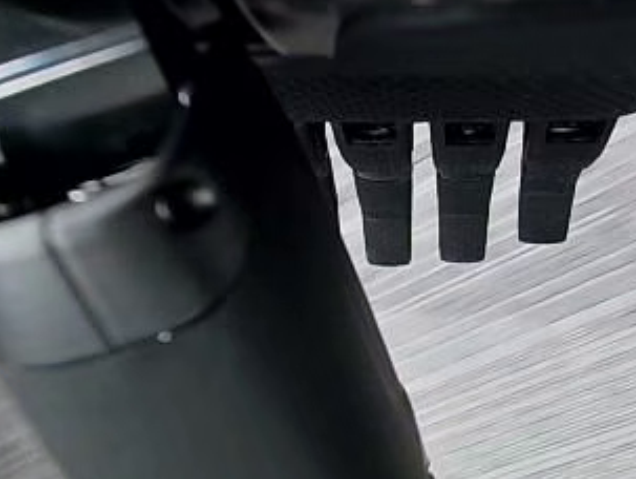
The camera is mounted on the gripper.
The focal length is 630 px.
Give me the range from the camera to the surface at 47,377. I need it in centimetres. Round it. 6 centimetres.
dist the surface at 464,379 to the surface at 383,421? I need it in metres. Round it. Looks like 0.56 metres.
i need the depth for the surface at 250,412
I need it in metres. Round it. Roughly 0.06 metres.
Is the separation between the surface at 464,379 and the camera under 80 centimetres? Yes.
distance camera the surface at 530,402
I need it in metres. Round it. Maybe 0.56 metres.
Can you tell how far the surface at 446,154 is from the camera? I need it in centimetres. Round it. Estimated at 13 centimetres.
